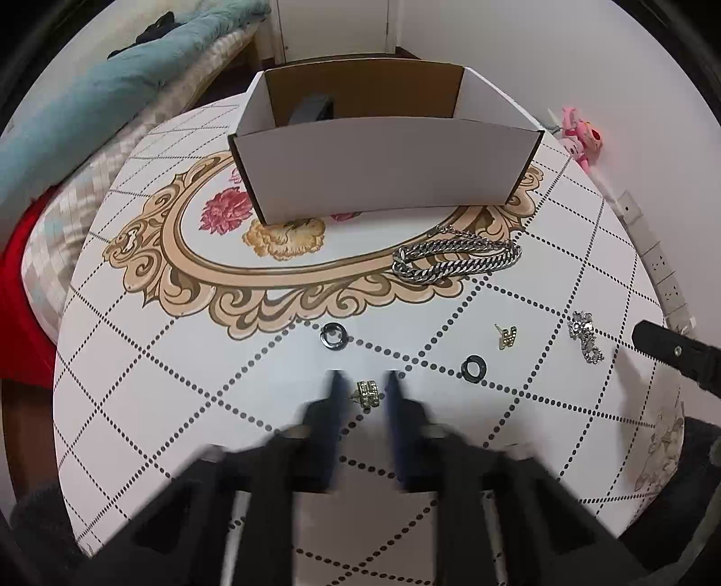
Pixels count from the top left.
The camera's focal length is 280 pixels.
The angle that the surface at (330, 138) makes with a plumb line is 1°.
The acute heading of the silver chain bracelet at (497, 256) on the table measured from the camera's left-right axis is 13°.
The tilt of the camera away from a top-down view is 26°.
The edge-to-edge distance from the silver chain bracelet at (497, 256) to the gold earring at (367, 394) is 0.058 m.
